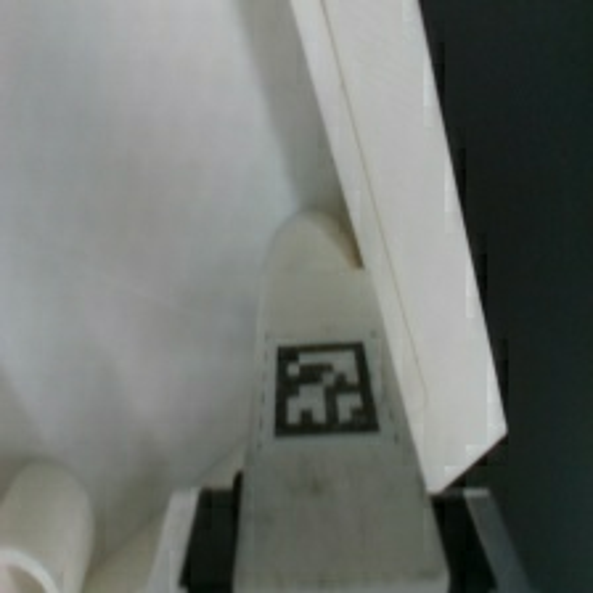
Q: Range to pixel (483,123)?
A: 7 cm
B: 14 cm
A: B: 14 cm
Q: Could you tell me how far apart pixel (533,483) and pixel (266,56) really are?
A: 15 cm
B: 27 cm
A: A: 15 cm
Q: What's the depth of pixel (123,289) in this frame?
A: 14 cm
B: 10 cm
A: A: 14 cm
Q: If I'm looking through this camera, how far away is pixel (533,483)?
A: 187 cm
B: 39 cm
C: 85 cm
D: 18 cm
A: D: 18 cm
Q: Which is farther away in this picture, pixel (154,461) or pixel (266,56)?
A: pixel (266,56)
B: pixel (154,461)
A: B: pixel (154,461)
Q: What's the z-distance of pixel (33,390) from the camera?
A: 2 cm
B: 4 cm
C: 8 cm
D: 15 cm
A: D: 15 cm
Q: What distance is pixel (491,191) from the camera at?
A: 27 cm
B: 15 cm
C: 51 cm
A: B: 15 cm
